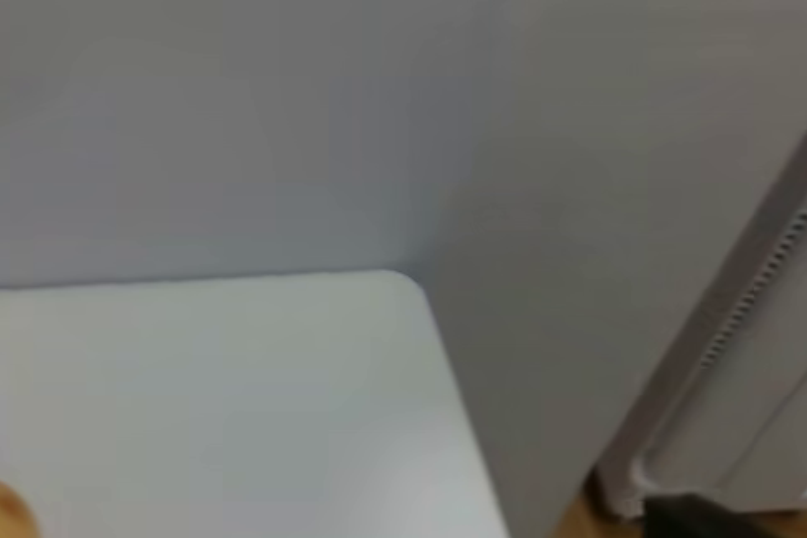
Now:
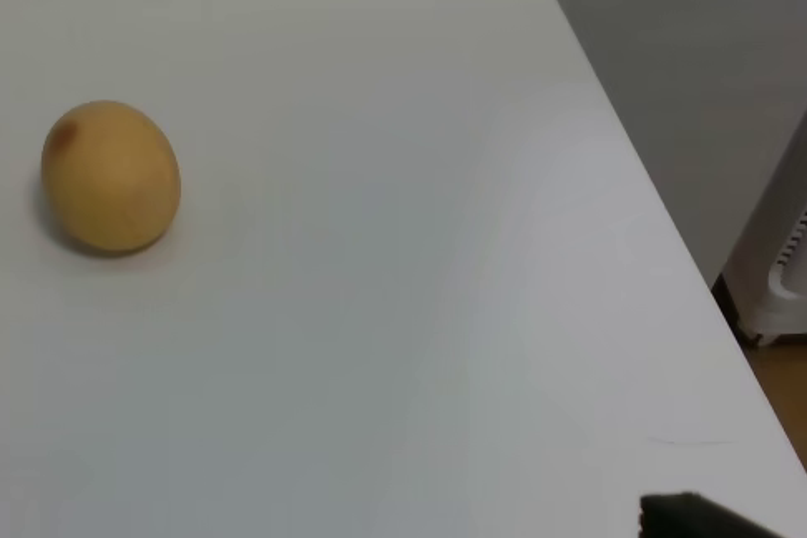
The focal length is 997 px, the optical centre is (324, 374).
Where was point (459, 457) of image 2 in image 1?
out of view
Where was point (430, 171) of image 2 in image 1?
[275, 516]
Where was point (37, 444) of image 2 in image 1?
out of view
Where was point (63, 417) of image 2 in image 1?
out of view
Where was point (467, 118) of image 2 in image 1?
[312, 457]
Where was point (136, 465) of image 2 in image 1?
out of view
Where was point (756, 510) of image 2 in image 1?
out of view
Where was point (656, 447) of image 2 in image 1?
out of view
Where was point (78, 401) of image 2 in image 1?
out of view
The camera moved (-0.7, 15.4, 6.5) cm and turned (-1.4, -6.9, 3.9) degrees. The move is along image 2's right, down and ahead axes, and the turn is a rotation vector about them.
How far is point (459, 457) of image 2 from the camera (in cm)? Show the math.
Match in image 1: out of view, so can't triangulate
Depth: about 35.6 cm
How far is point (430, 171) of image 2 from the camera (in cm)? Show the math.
Match in image 1: (275, 516)
Lens distortion: small
Without the rotation = (275, 516) rotated by (1.4, 6.9, -3.9) degrees = (404, 490)
Disparity in y = 490 - 171 = 319 px
Pixels from centre = 490 - 374 = 116 px
Depth = (focal length * move down - pixels from centre * move ahead) / disparity = (997 * 15.4 - 116 * 6.5) / 319 = (15353.8 - 754) / 319 = 14599.8 / 319 = 45.8 cm
